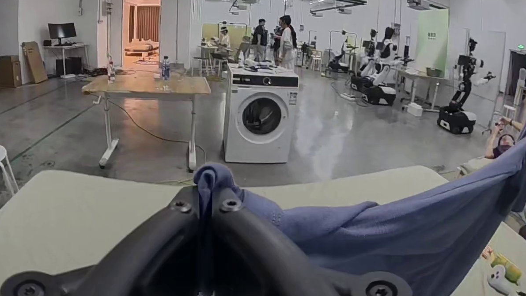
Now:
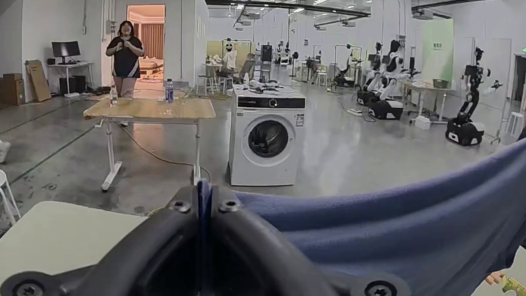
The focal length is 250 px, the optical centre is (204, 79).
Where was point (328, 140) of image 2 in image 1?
[321, 122]
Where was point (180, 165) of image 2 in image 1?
[176, 143]
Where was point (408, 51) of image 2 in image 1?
[403, 39]
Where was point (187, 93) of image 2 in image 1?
[182, 74]
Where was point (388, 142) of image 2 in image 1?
[380, 126]
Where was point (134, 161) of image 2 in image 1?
[130, 138]
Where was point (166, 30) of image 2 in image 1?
[162, 13]
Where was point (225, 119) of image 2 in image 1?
[220, 100]
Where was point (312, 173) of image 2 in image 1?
[306, 153]
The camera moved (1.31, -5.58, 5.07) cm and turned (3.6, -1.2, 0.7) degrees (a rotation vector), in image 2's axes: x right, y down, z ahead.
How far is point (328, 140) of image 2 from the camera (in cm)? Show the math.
In image 1: (321, 122)
Lens distortion: too large to triangulate
Estimated depth ≈ 318.4 cm
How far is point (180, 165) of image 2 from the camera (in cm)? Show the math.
In image 1: (176, 143)
Lens distortion: small
With the camera's turn undone = (176, 143) rotated by (-3.6, 1.2, -0.7) degrees = (182, 160)
Disparity in y = 160 − 165 = -5 px, too small to triangulate
Estimated depth ≈ 244.7 cm
